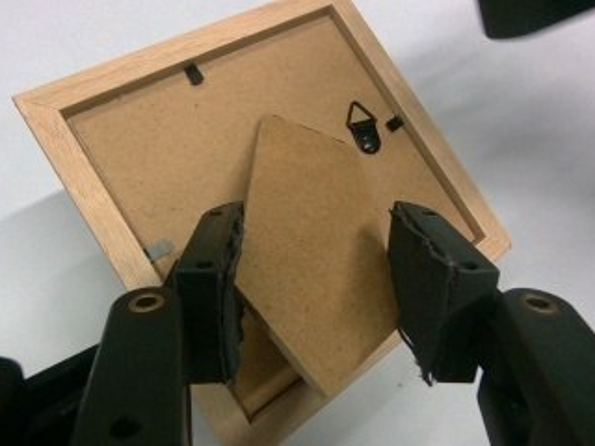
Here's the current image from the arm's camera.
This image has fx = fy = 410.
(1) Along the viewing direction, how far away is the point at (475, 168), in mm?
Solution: 204 millimetres
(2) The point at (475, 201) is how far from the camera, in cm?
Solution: 14.5 centimetres
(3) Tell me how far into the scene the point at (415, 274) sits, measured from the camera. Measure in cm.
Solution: 8.3 centimetres
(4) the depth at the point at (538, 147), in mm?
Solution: 215 millimetres
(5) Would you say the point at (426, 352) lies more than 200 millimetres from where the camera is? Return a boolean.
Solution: false
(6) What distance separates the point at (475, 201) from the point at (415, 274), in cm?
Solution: 7.5 centimetres
